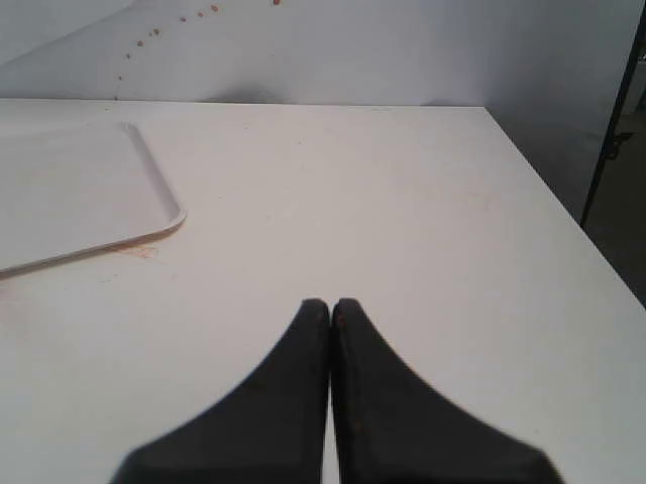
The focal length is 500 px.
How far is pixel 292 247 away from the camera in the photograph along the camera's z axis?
43.9cm

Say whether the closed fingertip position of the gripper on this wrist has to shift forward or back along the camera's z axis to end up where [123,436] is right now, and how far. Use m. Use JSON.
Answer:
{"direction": "forward", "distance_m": 0.165}

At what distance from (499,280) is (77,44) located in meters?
0.610

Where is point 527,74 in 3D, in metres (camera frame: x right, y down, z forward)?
(0.295, -0.212, 0.723)

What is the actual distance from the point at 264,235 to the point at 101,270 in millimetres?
138

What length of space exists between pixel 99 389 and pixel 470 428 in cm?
30.3

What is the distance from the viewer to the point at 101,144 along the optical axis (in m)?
0.594

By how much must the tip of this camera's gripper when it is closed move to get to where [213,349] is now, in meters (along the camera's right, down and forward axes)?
(-0.076, 0.054, 0.221)

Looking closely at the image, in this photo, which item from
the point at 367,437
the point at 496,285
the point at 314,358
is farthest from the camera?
the point at 496,285

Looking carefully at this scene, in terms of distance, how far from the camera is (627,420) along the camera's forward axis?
30.6 centimetres

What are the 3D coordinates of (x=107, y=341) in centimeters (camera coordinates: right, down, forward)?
(-14.7, 8.2, 34.3)

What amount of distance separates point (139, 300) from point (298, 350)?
319 millimetres

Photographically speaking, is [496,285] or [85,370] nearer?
[85,370]

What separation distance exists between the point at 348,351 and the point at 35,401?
289 mm

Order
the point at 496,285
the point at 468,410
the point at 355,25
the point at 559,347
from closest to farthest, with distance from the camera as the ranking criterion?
the point at 468,410 < the point at 559,347 < the point at 496,285 < the point at 355,25

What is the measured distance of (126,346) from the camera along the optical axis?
1.117 feet

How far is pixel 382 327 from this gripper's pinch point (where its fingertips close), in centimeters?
25.1

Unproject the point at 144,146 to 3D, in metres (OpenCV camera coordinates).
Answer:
(-0.208, -0.087, 0.586)

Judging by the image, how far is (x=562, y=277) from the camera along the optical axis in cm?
42.0

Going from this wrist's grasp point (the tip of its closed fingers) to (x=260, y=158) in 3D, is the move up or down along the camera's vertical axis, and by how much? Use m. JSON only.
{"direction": "up", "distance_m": 0.107}

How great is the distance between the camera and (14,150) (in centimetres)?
57.0

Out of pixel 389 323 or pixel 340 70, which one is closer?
pixel 389 323

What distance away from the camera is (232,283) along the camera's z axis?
0.397m

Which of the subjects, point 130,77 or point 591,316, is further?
point 130,77

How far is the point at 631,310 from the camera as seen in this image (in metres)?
0.390

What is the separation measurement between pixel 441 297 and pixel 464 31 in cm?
44.5

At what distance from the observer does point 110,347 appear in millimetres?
339
